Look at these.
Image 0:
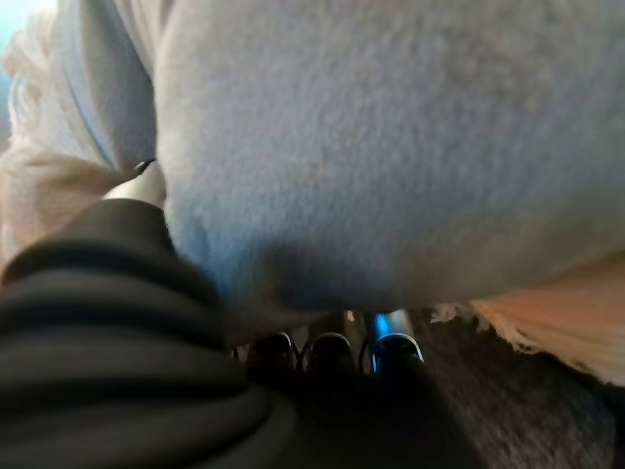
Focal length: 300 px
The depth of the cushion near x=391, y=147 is 49 mm.
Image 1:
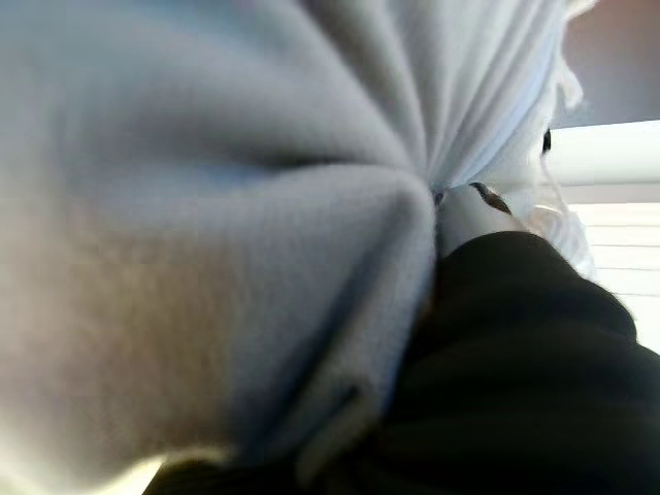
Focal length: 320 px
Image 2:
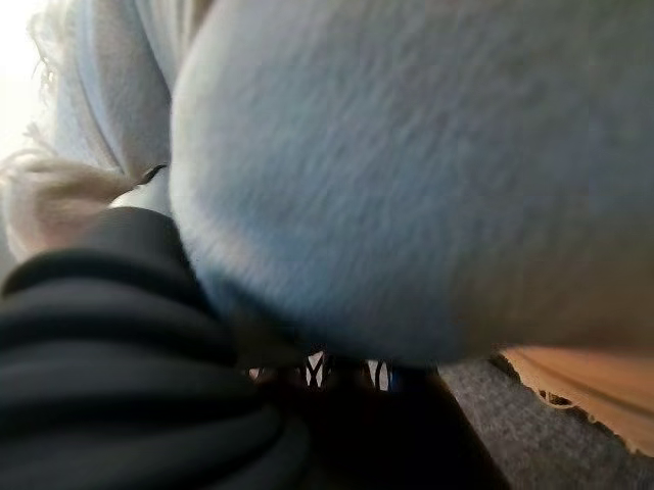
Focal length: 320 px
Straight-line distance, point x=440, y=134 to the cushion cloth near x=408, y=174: 7 mm.
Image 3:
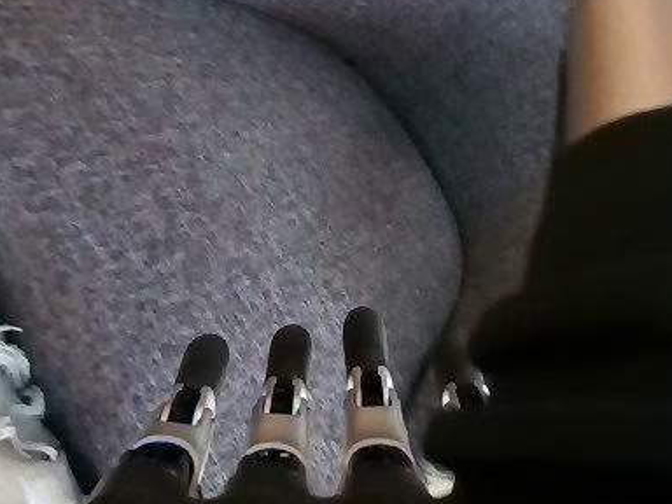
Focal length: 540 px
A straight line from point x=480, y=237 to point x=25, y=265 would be 526 mm long.
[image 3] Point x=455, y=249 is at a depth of 690 mm.
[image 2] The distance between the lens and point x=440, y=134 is 49 mm.
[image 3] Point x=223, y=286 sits 390 mm from the camera.
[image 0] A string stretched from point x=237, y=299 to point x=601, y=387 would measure 295 mm.
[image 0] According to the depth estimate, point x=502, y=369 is 220 mm from the camera.
